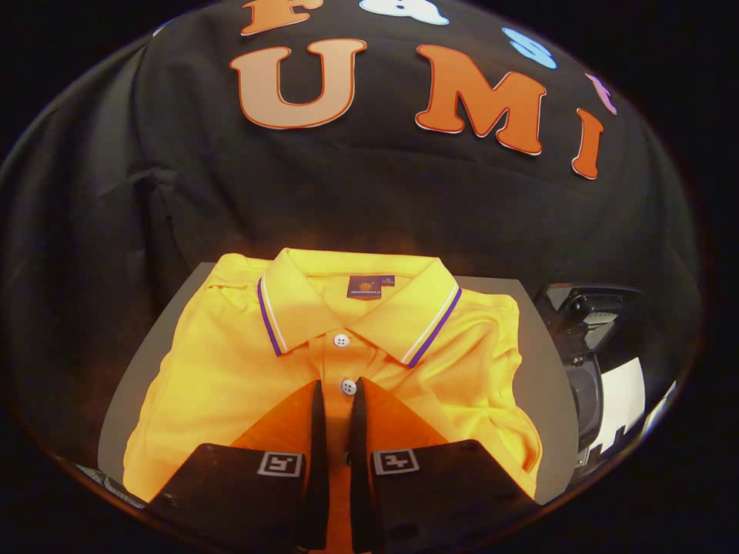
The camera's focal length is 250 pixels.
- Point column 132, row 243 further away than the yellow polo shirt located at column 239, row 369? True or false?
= True
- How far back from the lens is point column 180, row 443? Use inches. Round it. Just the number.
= 3
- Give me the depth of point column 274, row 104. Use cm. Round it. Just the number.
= 45
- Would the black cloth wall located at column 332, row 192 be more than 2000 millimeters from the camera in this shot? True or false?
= False
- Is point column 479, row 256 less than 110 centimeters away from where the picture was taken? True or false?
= True
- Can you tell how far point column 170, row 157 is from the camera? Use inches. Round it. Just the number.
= 19
